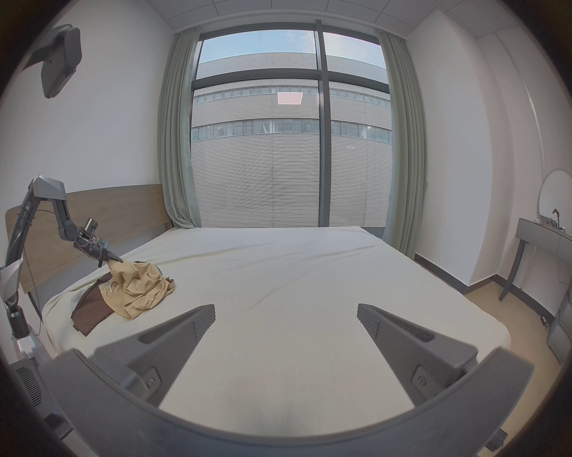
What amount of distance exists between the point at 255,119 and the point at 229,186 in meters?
0.731

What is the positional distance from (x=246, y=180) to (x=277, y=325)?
1.364 m

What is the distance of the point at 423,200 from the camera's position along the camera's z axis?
1.279 meters

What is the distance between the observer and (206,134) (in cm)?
132.1

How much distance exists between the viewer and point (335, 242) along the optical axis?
1.063 m

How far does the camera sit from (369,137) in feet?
4.257

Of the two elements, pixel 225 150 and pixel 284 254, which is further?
pixel 225 150

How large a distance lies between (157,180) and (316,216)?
1.673 m

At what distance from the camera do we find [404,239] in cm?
136.2

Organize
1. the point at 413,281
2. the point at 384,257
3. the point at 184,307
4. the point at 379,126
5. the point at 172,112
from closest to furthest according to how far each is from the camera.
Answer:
the point at 184,307 < the point at 413,281 < the point at 384,257 < the point at 172,112 < the point at 379,126

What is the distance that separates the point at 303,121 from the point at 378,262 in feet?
4.676

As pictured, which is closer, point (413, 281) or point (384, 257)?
point (413, 281)

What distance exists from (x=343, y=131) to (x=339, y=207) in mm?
754

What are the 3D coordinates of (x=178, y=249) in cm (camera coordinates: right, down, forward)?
(-72.8, 13.8, 91.2)

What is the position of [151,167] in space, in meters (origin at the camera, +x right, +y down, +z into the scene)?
(-1.286, -0.589, 1.127)

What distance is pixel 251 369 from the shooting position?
0.278 meters

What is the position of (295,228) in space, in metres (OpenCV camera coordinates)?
(0.088, -0.001, 1.420)

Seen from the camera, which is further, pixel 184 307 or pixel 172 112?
pixel 172 112

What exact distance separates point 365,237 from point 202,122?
6.244 ft

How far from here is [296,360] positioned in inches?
11.90

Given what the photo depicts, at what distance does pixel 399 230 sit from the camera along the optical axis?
4.425 feet

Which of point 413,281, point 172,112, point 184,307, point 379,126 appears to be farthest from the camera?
point 379,126

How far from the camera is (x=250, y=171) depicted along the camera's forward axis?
1.451 meters
